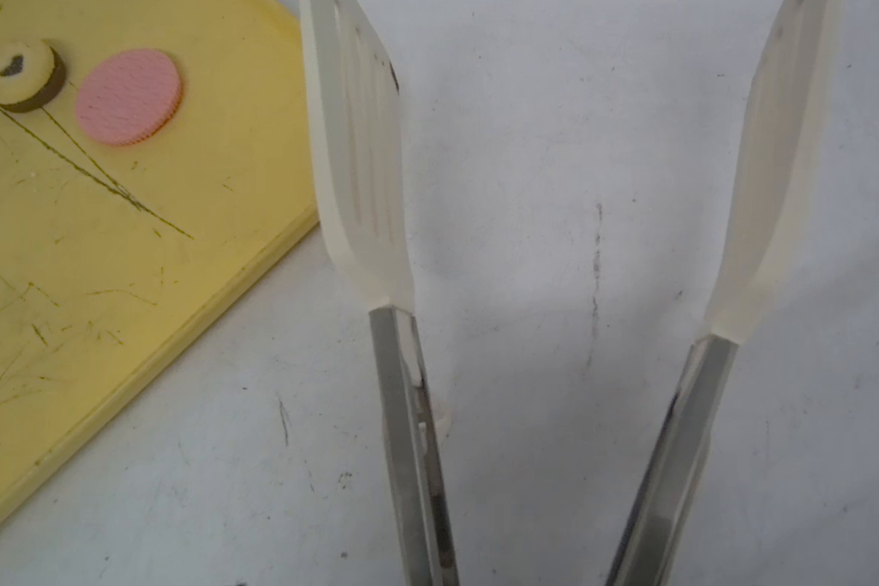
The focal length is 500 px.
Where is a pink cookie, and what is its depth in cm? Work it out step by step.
Position in the image: (130, 92)
Edges: (78, 122), (178, 72)
Span in pixels = sqrt((178 - 78)^2 + (122 - 72)^2) = 112 px
Real span: about 4.3 cm
Depth = focal length * real span / span in pixels = 500 * 4.3 / 112 = 19.2 cm
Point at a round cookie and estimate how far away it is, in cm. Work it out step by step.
Position in the image: (26, 74)
Edges: (25, 41), (27, 111)
Span in pixels = sqrt((27 - 25)^2 + (111 - 41)^2) = 70 px
Real span: about 3.0 cm
Depth = focal length * real span / span in pixels = 500 * 3.0 / 70 = 21.4 cm
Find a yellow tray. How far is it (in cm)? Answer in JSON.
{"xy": [86, 251], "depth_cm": 18.7}
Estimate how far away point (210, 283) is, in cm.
17.9
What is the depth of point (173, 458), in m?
0.16
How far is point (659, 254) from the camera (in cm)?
17.4
